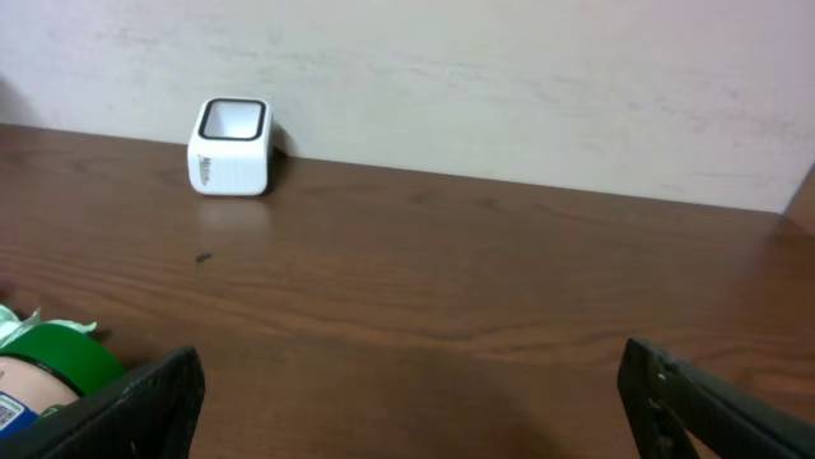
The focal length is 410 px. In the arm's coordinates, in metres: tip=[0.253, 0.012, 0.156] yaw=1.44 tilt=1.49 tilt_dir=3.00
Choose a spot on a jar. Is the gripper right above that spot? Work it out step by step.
Jar: at (57, 365)
Spot straight below the gripper: below the image
Offset right in the image ≈ -0.167 m
Offset up in the image ≈ 0.080 m
Image right, in the arm's axes = (cos(yaw), sin(yaw)) = (cos(1.44), sin(1.44)) = (0.130, 0.991)
Image up, in the arm's axes = (-sin(yaw), cos(yaw)) = (-0.991, 0.130)
Move = offset right * image right + offset up * image up = -0.167 * (0.130, 0.991) + 0.080 * (-0.991, 0.130) = (-0.101, -0.155) m
Target = tip + move = (0.253, 0.012) + (-0.101, -0.155) = (0.152, -0.143) m
Distance to move = sqrt((-0.101)^2 + (-0.155)^2) = 0.185 m
Lined up (within 0.02 m)? 0.185 >= 0.02, so no
